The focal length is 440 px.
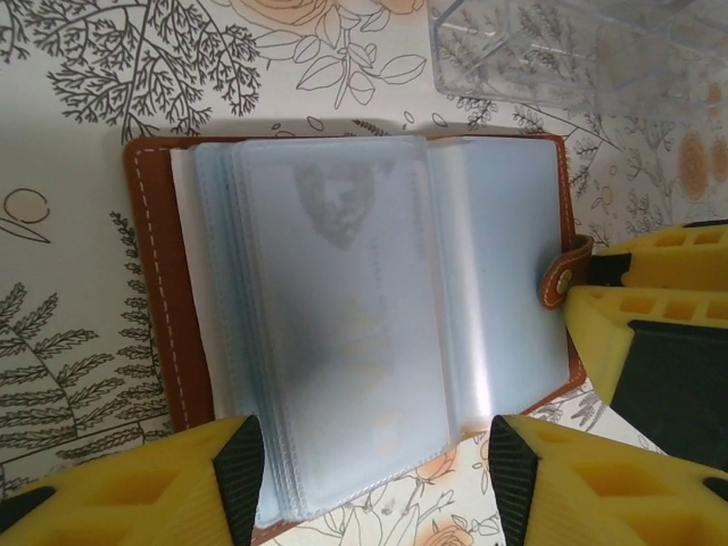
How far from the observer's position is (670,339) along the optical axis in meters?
0.125

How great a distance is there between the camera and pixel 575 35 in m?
0.194

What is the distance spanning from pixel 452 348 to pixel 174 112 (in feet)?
0.335

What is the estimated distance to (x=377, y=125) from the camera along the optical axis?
13.8 centimetres

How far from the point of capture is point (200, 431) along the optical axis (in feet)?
0.271

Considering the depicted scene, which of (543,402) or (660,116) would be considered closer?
(543,402)

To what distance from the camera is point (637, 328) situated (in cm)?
13.2

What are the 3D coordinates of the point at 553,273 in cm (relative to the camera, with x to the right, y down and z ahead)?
(6.6, 0.0, 15.8)

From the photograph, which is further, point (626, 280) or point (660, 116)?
point (660, 116)

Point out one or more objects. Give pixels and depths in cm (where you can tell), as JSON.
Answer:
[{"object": "credit card", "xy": [341, 341], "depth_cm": 11.7}, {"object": "table", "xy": [68, 114], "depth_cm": 9.5}, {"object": "clear tray", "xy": [569, 51]}, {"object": "card holder", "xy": [353, 307], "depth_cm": 11.8}, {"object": "clear sleeves", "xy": [375, 262]}]

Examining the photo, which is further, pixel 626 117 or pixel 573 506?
pixel 626 117

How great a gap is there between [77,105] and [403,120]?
0.294ft

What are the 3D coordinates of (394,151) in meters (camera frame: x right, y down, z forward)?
(0.007, -0.034, 0.124)

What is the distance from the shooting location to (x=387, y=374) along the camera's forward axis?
0.411 feet

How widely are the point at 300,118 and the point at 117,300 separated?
0.067 m

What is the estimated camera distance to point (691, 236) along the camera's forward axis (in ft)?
0.545

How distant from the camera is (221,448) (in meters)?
0.075

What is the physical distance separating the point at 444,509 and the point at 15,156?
0.159 m
